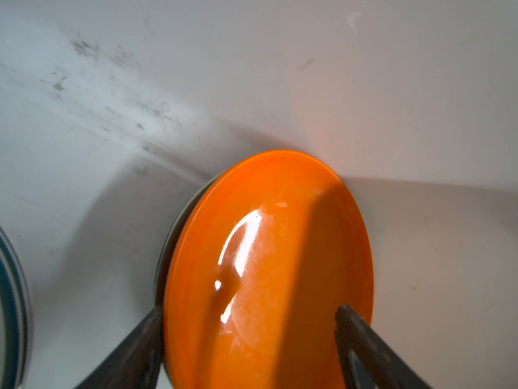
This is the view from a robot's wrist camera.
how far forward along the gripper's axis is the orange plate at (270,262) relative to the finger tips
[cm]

4.4

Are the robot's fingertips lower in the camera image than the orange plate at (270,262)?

yes

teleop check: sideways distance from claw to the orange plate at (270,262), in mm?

right 14

